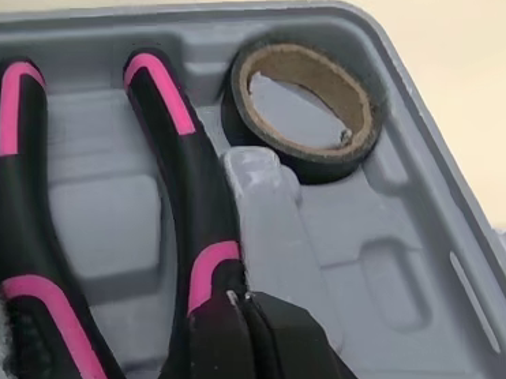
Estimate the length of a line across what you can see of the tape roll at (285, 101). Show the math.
Physical span ≈ 4.2 cm
Edges: (229, 72), (372, 147)
Span in pixels = √((372 − 229)² + (147 − 72)²) = 161 px
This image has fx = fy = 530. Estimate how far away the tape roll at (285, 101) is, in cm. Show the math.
Distance from the camera = focal length × physical span / span in pixels = 530 × 4.2 / 161 = 13.8 cm
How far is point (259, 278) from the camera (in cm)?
11.4
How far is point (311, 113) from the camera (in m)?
0.145
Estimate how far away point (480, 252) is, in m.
0.124
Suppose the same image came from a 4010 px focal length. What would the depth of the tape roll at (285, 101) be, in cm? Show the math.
Distance from the camera = focal length × physical span / span in pixels = 4010 × 4.2 / 161 = 104.6 cm
